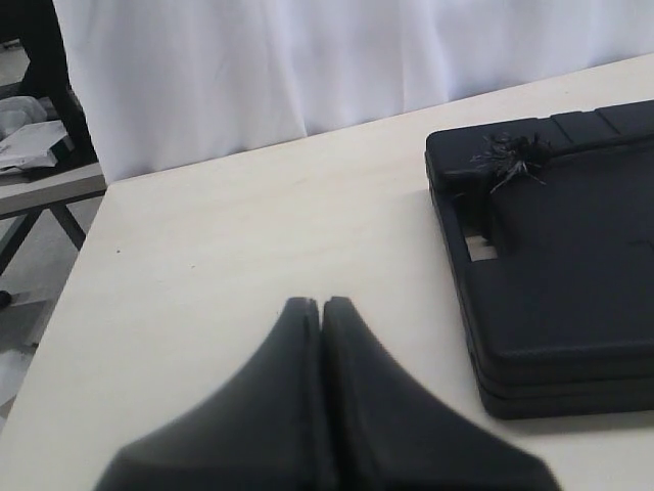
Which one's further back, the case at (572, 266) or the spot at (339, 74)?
The spot at (339, 74)
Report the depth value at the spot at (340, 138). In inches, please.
Approximately 25.3 inches
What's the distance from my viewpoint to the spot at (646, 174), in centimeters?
Approximately 35.8 centimeters
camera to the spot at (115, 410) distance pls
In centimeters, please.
Approximately 34.8 centimeters
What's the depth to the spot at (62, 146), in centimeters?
Approximately 74.1 centimeters
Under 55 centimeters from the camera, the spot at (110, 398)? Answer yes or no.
Yes
